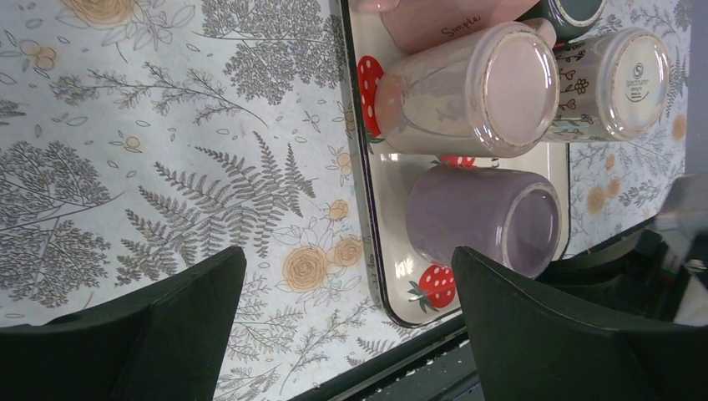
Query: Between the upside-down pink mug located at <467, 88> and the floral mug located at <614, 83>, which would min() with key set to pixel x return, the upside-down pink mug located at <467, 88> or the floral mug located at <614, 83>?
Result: the upside-down pink mug
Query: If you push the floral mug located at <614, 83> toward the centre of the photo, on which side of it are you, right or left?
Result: right
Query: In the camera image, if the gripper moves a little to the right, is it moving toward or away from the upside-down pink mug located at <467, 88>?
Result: toward
